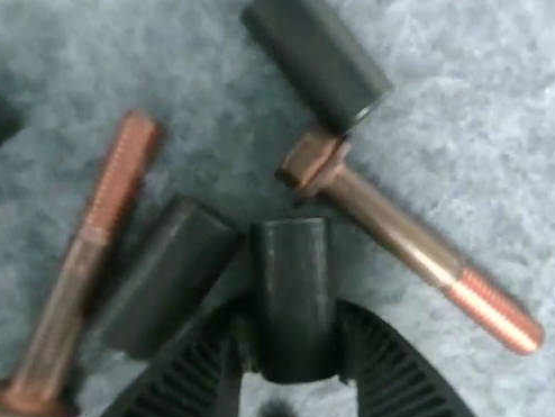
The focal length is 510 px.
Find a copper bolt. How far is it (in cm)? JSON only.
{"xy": [314, 168], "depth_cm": 11.8}
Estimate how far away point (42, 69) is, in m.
0.12
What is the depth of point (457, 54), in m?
0.13
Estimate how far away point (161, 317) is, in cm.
11.2
